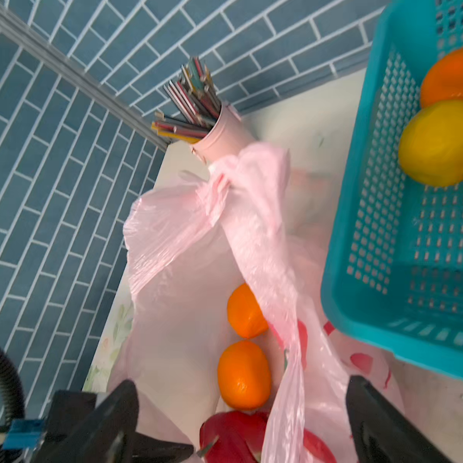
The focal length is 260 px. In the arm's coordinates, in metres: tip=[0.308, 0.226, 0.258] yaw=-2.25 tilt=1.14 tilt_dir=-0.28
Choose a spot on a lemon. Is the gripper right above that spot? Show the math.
Lemon: pixel (446, 142)
Where the gripper would land: (393, 398)
Offset right in the image ~ 0.114 m
Offset up in the image ~ 0.191 m
Image right, in the arm's axes = (cos(yaw), sin(yaw)) = (cos(-2.25), sin(-2.25)) = (-0.628, -0.778)
Image up, in the arm's axes = (-sin(yaw), cos(yaw)) = (0.778, -0.628)
Move = offset right * image right + offset up * image up = 0.114 * (-0.628, -0.778) + 0.191 * (0.778, -0.628) = (0.077, -0.209) m
Goal = tip + move = (0.308, 0.226) + (0.077, -0.209) = (0.385, 0.017) m
Distance to move = sqrt(0.077**2 + (-0.209)**2) = 0.223 m
Lined up (within 0.02 m)? 0.223 >= 0.02, so no
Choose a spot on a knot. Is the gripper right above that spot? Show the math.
Knot: pixel (217, 182)
Where the gripper would land: (393, 398)
Offset right in the image ~ -0.055 m
Offset up in the image ~ 0.155 m
Image right, in the arm's axes = (cos(yaw), sin(yaw)) = (cos(-2.25), sin(-2.25)) = (-0.628, -0.778)
Image up, in the arm's axes = (-sin(yaw), cos(yaw)) = (0.778, -0.628)
Move = offset right * image right + offset up * image up = -0.055 * (-0.628, -0.778) + 0.155 * (0.778, -0.628) = (0.155, -0.055) m
Goal = tip + move = (0.308, 0.226) + (0.155, -0.055) = (0.463, 0.171) m
Distance to move = sqrt(0.155**2 + (-0.055)**2) = 0.164 m
Lined up (within 0.02 m)? 0.164 >= 0.02, so no
